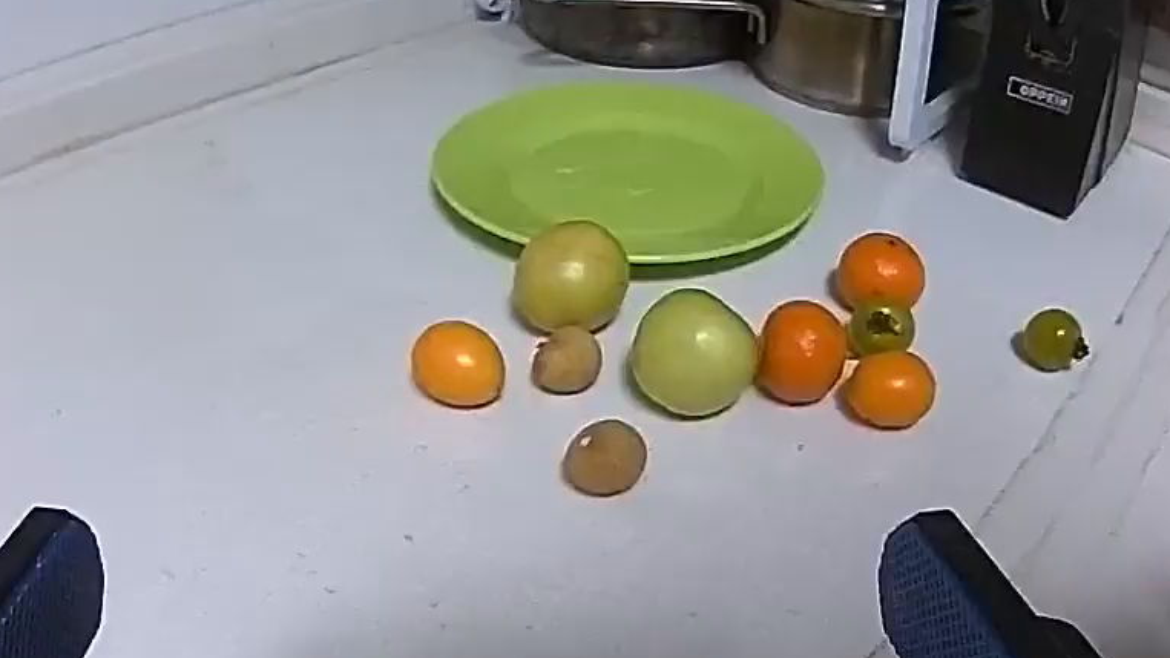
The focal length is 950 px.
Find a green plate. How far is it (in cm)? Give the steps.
Pixel: (684, 172)
Edge pixels: (436, 148), (819, 196)
Apparent span = sqrt((819 - 436)^2 + (196 - 148)^2) = 386 px
Physical span ≈ 22.1 cm
Distance from the camera = focal length * physical span / apparent span = 950 * 22.1 / 386 = 54.4 cm
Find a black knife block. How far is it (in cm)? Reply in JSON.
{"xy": [1058, 83], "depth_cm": 48.1}
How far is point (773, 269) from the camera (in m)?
0.469
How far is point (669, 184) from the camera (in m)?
0.541
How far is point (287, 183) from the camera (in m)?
0.562
